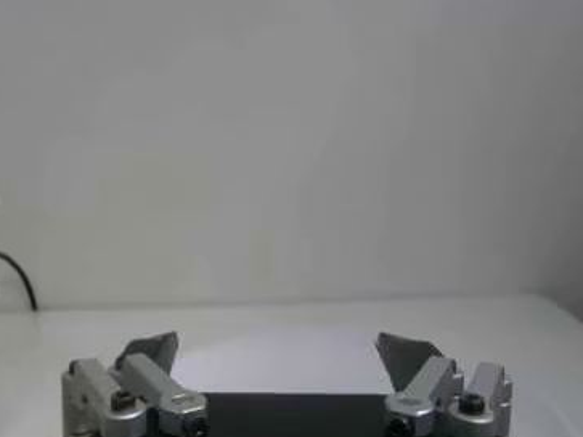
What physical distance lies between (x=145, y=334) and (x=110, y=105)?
26.7 centimetres

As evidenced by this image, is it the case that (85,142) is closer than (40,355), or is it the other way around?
(40,355)

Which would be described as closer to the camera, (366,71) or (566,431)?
(566,431)

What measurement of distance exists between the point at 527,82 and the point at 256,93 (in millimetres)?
291

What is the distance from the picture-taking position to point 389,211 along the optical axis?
2.008 feet

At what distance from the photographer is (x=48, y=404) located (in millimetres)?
434

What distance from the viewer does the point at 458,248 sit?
621 millimetres

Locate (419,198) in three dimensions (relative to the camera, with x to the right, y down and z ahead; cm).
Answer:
(14.4, -2.3, 60.8)

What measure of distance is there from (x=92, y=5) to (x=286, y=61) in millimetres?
231

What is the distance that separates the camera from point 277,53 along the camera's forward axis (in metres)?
0.57

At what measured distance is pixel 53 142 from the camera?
607 millimetres

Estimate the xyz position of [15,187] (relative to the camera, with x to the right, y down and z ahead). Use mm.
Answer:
(-336, -38, 616)

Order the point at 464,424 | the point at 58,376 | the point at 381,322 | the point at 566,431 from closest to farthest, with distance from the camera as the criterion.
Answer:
the point at 464,424 < the point at 566,431 < the point at 58,376 < the point at 381,322

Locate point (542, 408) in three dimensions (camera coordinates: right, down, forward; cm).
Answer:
(16.5, 12.6, 35.7)

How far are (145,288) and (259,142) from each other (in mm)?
229

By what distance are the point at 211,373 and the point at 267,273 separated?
0.708 feet

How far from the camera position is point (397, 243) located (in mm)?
621

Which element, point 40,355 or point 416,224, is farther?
point 416,224

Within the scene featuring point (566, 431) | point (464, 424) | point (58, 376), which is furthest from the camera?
point (58, 376)

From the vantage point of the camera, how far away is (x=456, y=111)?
23.05 inches

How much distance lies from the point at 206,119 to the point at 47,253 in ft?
0.85

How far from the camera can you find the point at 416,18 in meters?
0.56

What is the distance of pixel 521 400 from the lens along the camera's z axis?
1.230 ft
